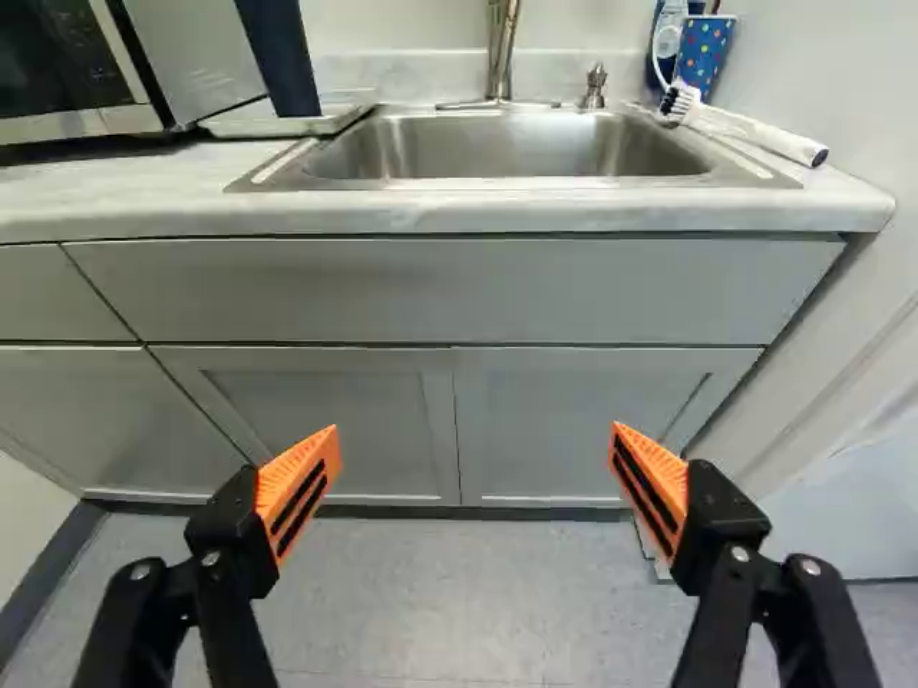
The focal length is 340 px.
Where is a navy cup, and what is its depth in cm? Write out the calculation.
Position in the image: (280, 55)
Edge pixels: (257, 62), (308, 51)
Span in pixels = √((308 − 257)² + (62 − 51)²) = 52 px
True span ≈ 7.7 cm
Distance = focal length × true span ÷ span in pixels = 340 × 7.7 ÷ 52 = 50.3 cm
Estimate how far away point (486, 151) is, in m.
0.726
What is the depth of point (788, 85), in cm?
48.6
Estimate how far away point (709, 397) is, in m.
0.561
